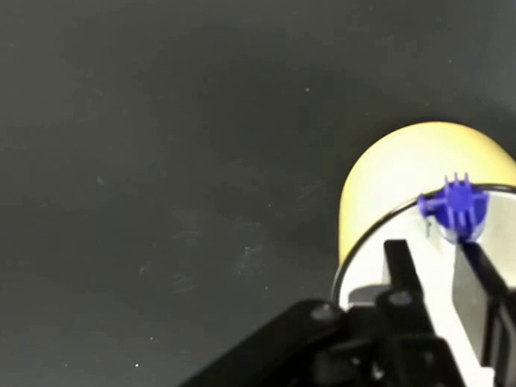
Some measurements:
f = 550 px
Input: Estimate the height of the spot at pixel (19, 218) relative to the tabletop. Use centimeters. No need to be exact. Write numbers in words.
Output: zero centimetres
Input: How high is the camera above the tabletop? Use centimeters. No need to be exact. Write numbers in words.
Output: twenty-four centimetres
